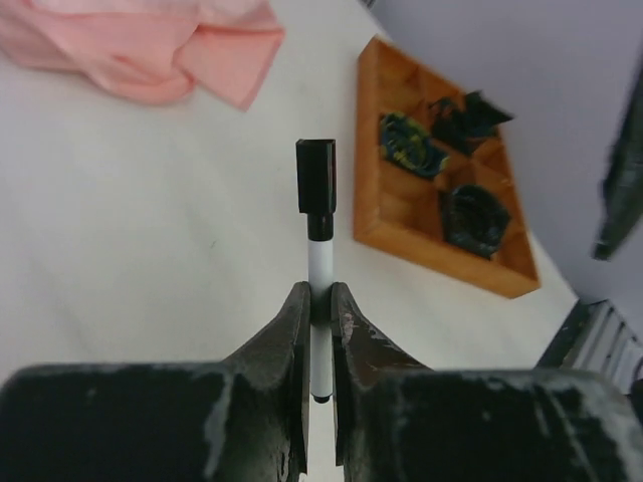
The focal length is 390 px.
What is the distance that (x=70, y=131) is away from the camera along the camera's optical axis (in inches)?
12.91

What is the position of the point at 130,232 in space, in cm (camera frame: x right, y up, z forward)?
(-16.0, 0.6, 31.5)

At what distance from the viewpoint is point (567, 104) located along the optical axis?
61.5 centimetres

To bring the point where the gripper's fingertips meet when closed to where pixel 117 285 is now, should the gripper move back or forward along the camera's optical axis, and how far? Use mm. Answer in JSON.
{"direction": "forward", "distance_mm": 142}

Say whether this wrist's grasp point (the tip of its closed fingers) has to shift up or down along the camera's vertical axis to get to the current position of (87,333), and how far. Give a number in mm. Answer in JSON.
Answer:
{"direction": "down", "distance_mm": 45}

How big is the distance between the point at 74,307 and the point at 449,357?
359 mm

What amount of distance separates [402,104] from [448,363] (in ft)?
1.196

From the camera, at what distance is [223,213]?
36.8cm

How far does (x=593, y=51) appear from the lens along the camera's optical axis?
57.1cm

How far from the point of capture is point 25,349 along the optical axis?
9.71 inches

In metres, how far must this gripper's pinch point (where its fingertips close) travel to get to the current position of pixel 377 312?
0.269

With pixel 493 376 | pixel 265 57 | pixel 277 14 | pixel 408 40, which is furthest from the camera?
pixel 408 40

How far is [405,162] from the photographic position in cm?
45.9

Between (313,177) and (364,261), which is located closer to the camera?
(313,177)

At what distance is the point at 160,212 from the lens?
33.6 cm

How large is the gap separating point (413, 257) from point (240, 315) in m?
0.219

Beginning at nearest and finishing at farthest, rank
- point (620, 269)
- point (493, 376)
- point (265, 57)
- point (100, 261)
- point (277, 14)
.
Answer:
1. point (493, 376)
2. point (100, 261)
3. point (265, 57)
4. point (277, 14)
5. point (620, 269)

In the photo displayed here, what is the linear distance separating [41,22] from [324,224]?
0.345 meters

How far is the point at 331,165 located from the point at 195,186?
27.8cm

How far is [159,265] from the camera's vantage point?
0.315 metres

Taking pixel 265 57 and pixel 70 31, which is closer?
pixel 70 31

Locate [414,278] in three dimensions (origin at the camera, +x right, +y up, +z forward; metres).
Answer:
(0.102, -0.045, 0.460)

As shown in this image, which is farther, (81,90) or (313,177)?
(81,90)

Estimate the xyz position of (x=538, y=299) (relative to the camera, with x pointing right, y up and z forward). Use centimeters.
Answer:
(31.2, -8.8, 57.6)

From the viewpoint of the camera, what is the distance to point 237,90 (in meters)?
0.450

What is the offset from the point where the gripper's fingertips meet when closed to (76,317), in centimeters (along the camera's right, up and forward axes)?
(-17.1, -3.4, 11.9)

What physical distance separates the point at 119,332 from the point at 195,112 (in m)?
0.237
